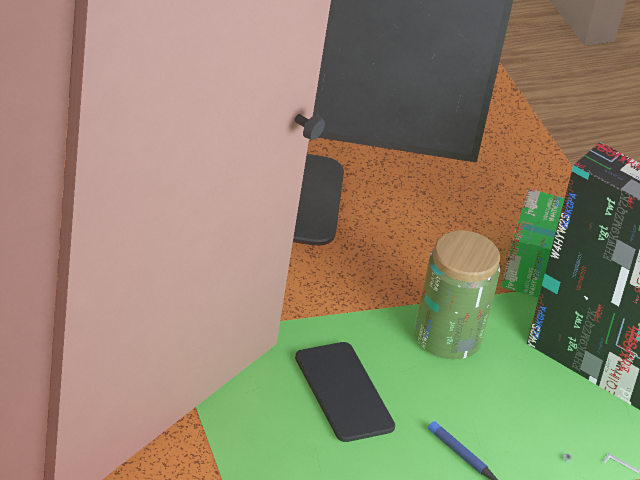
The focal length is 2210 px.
[request] Estimate the distance that separates the phone near column 345, row 392 and the marker near column 461, row 450. I need it in m. Leave out the unit.
[reply] 0.15
[request] So how far away from us is the marker near column 461, row 450 in this picture, in m? Leave out the unit.
[reply] 2.50
[request] What is the depth value of the jar near column 457, row 295, in m? Leave out the unit.
[reply] 2.55
[request] So how far is the jar near column 457, row 295 from the surface at column 94, row 127, in m? Leave out the unit.
[reply] 0.66
[request] Estimate the distance that separates the box near column 532, row 243 and the surface at column 181, row 226. I need it in m. Leave out the unit.
[reply] 0.58
[request] Where along the depth axis is the box near column 532, row 243, counting from the camera, in m? Leave out the unit.
[reply] 2.68
[request] Tell me the distance between the camera and the phone near column 345, row 392. I need it in m. Leave out the unit.
[reply] 2.55
[request] Let me know the depth of the surface at column 133, row 430. I need it in m. Leave out the unit.
[reply] 2.41
